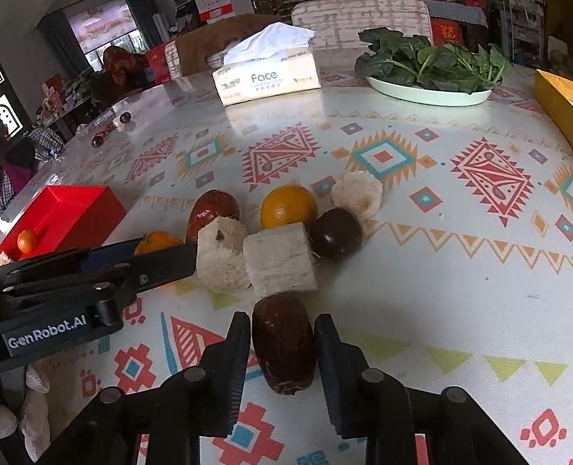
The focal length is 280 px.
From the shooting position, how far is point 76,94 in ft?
8.359

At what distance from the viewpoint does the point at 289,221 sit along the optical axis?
14.8cm

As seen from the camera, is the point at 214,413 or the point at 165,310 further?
the point at 165,310

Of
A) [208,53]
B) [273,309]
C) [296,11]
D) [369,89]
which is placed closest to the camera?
[273,309]

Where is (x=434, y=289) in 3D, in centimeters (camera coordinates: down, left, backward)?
(2.8, -7.5, -12.7)

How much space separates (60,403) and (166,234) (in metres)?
0.148

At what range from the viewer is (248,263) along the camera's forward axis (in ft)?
0.420

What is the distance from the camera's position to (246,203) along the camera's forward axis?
0.208m

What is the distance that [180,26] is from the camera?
7.166 ft

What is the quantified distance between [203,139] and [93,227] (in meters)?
0.163

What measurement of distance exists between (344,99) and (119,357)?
0.333 m

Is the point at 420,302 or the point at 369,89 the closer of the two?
the point at 420,302

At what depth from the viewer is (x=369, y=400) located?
0.067 meters

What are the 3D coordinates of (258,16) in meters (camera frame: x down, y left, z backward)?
(-0.688, 0.083, -0.698)

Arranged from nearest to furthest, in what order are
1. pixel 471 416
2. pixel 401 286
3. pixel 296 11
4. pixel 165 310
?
pixel 471 416 → pixel 401 286 → pixel 165 310 → pixel 296 11

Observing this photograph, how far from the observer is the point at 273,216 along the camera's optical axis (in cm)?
15.1

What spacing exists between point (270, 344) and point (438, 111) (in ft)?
0.916

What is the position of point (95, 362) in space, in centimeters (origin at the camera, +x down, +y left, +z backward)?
(8.4, 12.5, -14.0)

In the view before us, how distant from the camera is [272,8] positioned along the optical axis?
2615 mm

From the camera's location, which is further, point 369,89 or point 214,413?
point 369,89

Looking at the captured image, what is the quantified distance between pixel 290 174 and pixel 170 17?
671.0 centimetres

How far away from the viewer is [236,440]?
0.099 meters

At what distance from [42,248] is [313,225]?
1.117 feet
